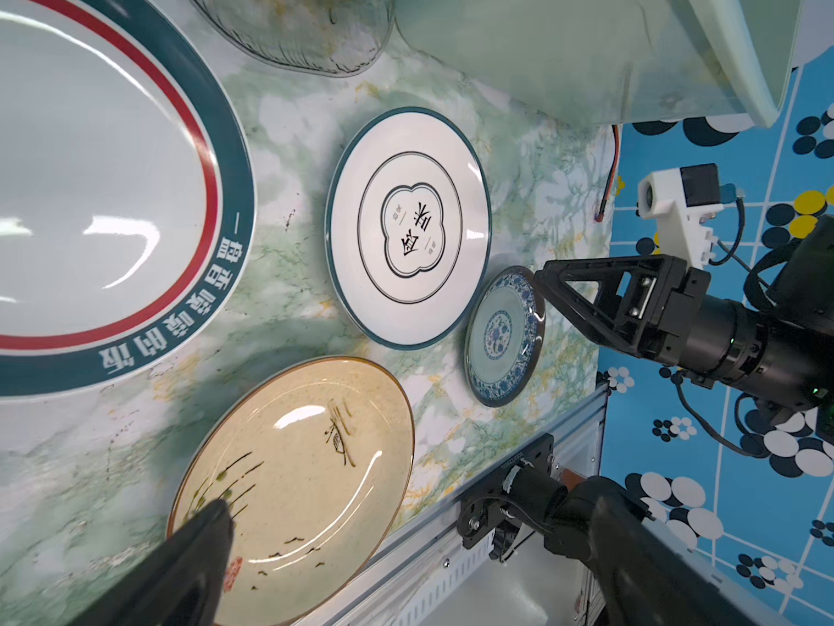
sideways alignment to the cream plate @ [304, 456]	75mm left.
fingertips to the mint-green plastic bin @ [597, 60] along approach axis	255mm.
the blue-white plate @ [505, 328] depth (from camera)	444mm.
Hand cam up/down from the gripper's centerline for the mint-green plastic bin	Up.
axial distance tip to the cream plate @ [304, 456]	139mm.
gripper lateral delta to the blue-white plate @ [505, 328]	123mm right.
